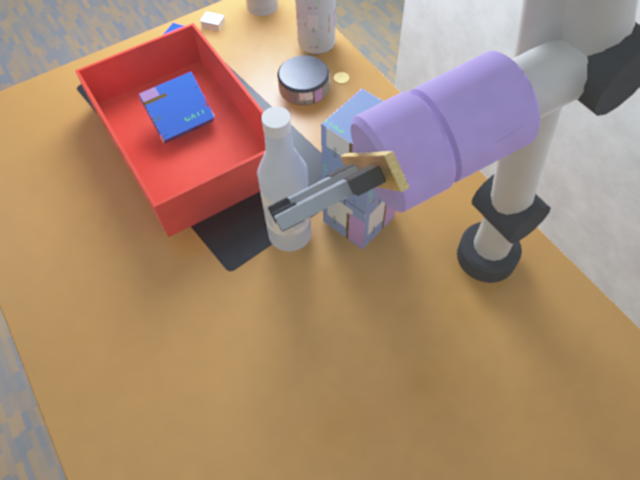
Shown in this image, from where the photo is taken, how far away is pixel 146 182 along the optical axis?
2.762 feet

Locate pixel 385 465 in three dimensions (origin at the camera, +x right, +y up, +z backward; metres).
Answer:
(0.073, -0.252, -0.636)

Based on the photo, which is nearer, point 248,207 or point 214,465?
point 214,465

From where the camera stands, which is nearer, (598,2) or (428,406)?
(598,2)

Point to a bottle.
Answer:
(282, 177)

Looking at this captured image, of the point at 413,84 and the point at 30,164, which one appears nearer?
the point at 30,164

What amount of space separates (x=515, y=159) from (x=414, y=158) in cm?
21.9

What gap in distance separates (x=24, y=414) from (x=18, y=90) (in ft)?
2.677

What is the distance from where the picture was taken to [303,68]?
3.004 ft

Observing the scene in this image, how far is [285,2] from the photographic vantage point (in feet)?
3.469

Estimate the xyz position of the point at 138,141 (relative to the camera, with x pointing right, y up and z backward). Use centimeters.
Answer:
(-28.2, 15.3, -88.3)

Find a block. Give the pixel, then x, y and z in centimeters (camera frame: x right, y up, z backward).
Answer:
(212, 21), at (-19.1, 38.8, -100.8)

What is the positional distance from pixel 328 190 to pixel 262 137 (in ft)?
1.766

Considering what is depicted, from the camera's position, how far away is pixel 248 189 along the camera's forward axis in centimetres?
81.5

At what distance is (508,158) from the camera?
54.1 centimetres

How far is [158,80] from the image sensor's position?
952 mm

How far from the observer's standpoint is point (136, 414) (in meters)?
0.670

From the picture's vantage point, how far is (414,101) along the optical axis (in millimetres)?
367

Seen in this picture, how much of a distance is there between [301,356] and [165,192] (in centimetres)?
32.2
